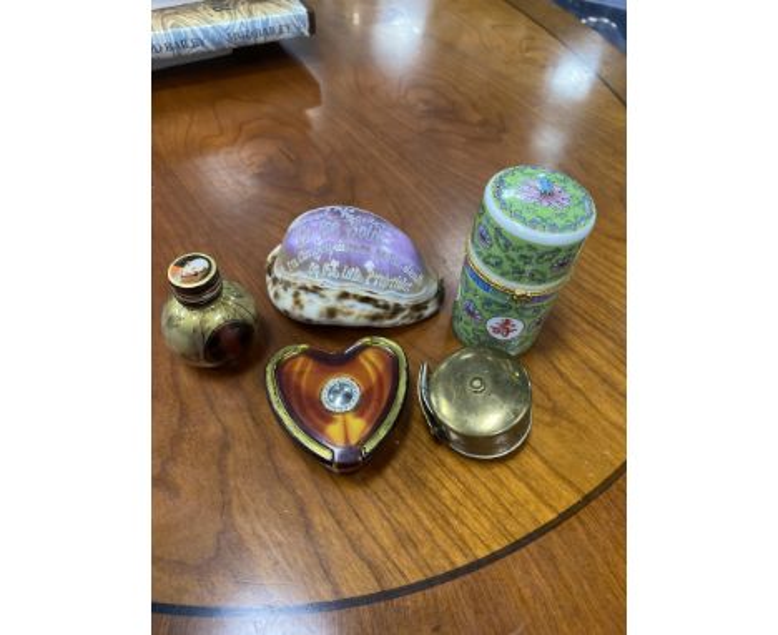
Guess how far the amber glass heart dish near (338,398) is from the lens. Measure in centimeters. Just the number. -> 36.4
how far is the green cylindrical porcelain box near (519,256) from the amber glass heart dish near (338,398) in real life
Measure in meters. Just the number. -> 0.102
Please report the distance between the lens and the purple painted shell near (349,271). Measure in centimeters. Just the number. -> 38.6
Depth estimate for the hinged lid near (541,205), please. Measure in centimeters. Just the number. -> 33.8
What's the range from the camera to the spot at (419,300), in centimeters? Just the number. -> 40.5
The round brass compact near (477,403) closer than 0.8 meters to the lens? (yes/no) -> Yes.
